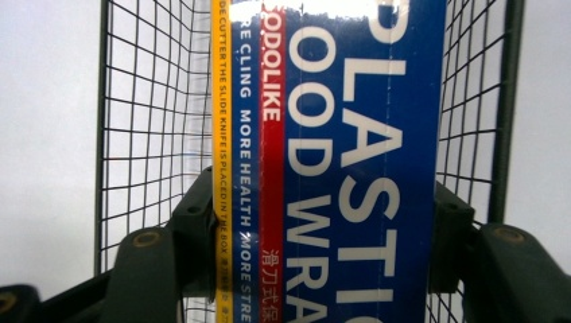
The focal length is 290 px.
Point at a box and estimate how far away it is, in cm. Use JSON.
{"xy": [327, 65], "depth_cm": 6.4}
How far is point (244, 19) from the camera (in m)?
0.064
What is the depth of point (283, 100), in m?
0.066
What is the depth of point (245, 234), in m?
0.072
